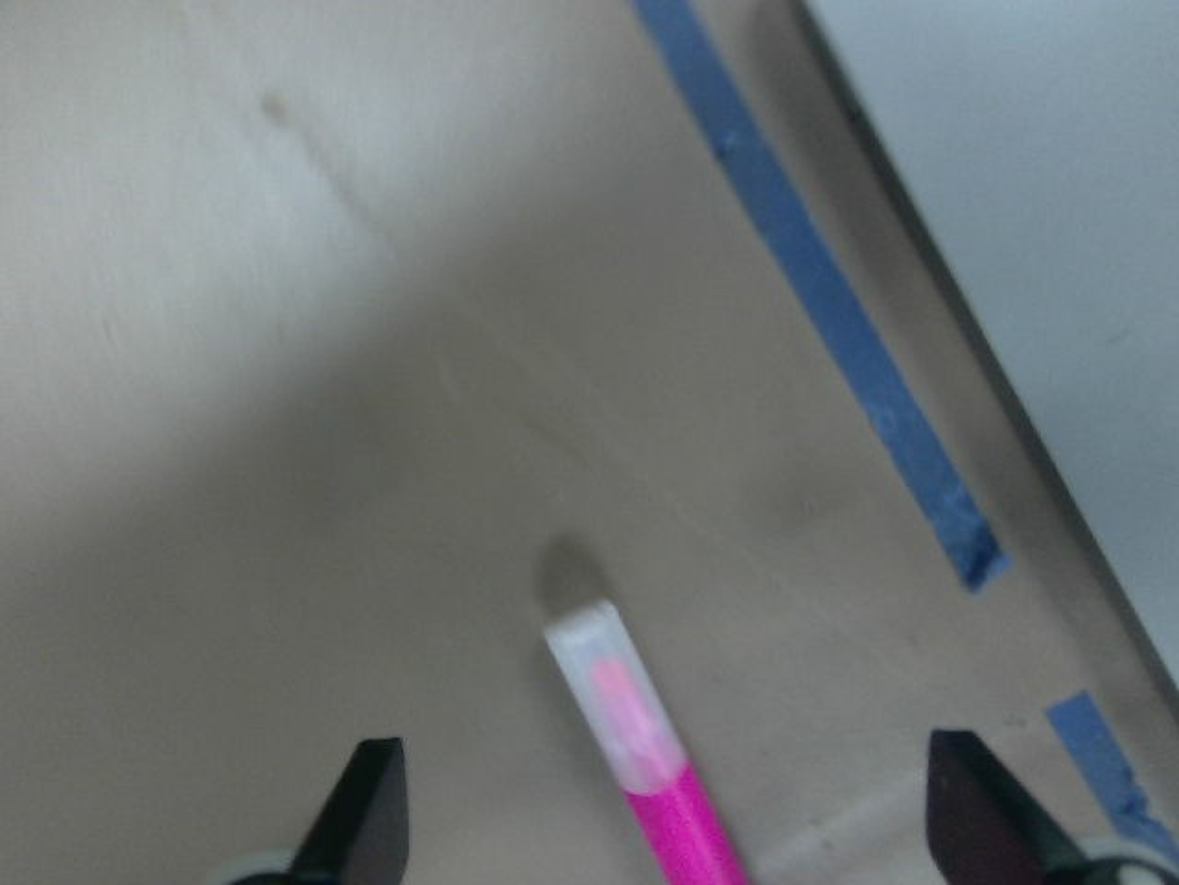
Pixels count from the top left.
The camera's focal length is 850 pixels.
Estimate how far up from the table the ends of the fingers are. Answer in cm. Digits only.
3
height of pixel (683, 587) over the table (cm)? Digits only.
0
